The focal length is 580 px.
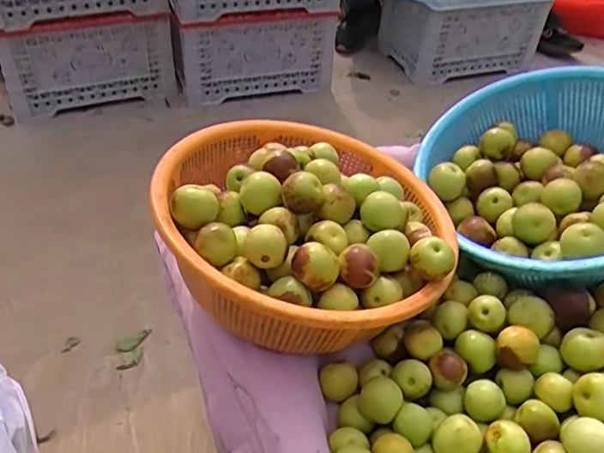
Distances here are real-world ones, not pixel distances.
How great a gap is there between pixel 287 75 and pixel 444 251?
3.753 feet

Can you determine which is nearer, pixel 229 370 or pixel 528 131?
pixel 229 370

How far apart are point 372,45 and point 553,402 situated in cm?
149.1

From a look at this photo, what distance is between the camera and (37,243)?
1.147 meters

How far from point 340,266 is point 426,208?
0.153m

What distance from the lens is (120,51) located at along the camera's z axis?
130.2 centimetres

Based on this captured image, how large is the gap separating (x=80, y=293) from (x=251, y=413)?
27.61 inches

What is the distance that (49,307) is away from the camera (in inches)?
40.45

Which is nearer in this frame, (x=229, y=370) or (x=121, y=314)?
(x=229, y=370)

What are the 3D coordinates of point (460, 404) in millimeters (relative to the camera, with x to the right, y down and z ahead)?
(131, 147, 475)

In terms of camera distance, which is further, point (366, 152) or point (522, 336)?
point (366, 152)

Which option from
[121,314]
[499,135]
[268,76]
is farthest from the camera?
[268,76]

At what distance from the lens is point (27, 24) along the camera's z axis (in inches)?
45.17

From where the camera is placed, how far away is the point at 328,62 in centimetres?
151.3

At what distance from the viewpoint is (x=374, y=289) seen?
44.7 centimetres

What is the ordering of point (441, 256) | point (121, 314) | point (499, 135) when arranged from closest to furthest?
1. point (441, 256)
2. point (499, 135)
3. point (121, 314)

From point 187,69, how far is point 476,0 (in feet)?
2.611

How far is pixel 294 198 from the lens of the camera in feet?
1.478

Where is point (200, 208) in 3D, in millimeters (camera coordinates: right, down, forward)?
(-79, -14, 445)

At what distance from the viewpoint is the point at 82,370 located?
93.6cm

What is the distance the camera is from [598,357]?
460 mm

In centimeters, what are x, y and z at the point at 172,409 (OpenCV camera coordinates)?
(-19.6, 27.7, 86.9)

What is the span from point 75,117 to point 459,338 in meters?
1.244
